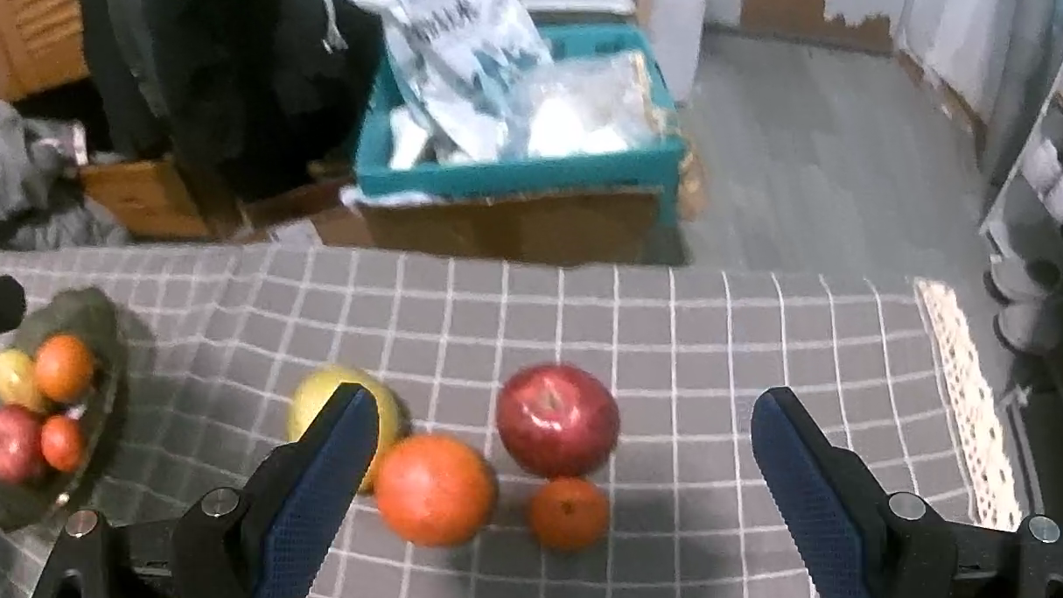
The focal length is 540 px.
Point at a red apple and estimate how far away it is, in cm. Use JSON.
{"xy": [555, 418], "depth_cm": 28.4}
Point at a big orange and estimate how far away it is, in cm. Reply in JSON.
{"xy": [435, 493], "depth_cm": 25.8}
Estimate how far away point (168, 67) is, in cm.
49.7
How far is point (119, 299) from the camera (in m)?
0.38
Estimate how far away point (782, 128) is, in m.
1.20
